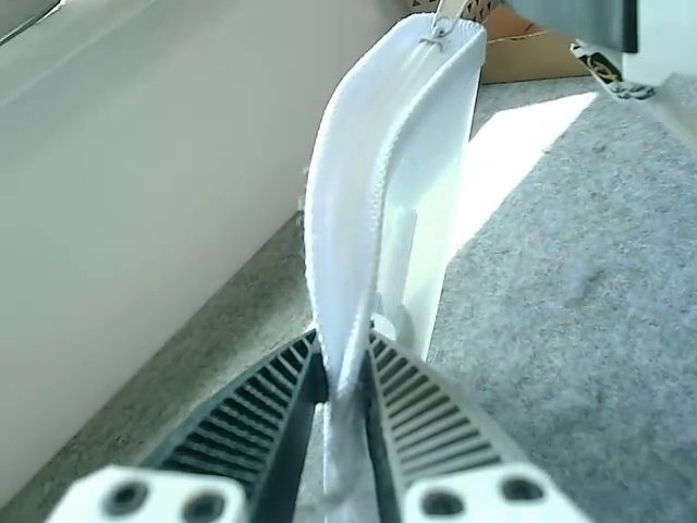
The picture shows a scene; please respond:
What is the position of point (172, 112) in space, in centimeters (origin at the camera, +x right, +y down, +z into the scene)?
(-15.2, -12.9, 42.8)

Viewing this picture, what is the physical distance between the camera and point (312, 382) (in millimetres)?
117

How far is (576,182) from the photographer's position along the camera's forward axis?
356mm

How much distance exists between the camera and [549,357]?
271mm

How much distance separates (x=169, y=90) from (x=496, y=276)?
1.015 feet

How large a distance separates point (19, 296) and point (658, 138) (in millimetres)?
502

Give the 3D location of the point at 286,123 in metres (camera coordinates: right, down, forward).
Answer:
(-0.062, -0.139, 0.494)

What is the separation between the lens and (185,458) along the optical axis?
3.39 inches

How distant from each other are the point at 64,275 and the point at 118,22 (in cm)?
20.9

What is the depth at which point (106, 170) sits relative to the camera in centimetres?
41.0

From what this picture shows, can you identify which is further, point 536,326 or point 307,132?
point 307,132

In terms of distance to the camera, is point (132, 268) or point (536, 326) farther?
point (132, 268)

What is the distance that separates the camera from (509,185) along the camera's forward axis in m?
0.391

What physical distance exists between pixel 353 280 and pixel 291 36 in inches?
16.32

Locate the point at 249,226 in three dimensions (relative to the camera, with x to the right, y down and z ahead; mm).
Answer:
(-101, -37, 503)

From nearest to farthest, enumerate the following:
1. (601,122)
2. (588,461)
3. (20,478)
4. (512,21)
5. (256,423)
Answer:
(256,423), (588,461), (601,122), (20,478), (512,21)

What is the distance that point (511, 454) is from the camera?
82 mm

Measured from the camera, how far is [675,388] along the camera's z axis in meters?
0.230

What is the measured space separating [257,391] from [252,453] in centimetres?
1.8

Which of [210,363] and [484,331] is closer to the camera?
[484,331]

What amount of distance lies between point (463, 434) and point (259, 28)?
449mm

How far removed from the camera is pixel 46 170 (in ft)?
1.262

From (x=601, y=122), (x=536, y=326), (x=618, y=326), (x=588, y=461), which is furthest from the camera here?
(x=601, y=122)
